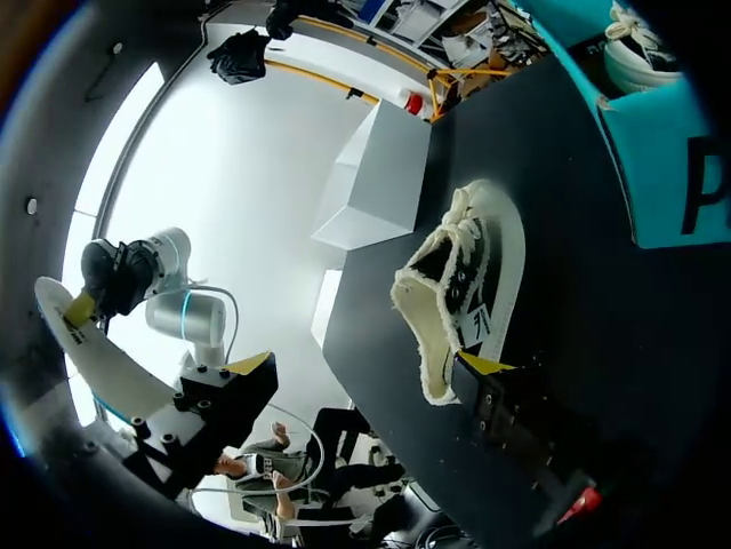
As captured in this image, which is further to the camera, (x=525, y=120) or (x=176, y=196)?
(x=176, y=196)

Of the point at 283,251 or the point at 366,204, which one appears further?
the point at 283,251

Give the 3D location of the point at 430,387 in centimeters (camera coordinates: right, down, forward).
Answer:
(6.8, 12.5, 23.7)

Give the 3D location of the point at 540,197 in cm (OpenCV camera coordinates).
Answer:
(19.7, -8.6, 21.2)

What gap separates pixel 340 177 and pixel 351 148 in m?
0.128

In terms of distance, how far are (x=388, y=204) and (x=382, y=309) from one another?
212mm

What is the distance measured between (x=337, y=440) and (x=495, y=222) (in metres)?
1.547

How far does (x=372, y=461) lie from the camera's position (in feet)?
4.501

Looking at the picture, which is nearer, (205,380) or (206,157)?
(205,380)

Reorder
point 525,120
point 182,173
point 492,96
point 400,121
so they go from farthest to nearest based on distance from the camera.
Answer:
point 182,173, point 400,121, point 492,96, point 525,120

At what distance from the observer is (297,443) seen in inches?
63.70

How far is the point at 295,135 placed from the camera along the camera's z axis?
1525 millimetres

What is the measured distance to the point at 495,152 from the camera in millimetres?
293

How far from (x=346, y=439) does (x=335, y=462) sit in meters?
0.482

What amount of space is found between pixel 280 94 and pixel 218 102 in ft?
1.696

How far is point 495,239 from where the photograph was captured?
0.218m

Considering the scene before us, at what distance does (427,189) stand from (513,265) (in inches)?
11.21

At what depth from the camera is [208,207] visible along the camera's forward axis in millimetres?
1338

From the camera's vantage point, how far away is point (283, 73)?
142.8 centimetres

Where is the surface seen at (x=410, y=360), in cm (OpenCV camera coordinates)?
(6.7, 13.8, 35.7)

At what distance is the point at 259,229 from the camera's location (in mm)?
1493

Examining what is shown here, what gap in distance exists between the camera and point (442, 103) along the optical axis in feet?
5.221

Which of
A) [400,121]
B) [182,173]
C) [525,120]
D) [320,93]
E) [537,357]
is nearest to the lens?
[537,357]
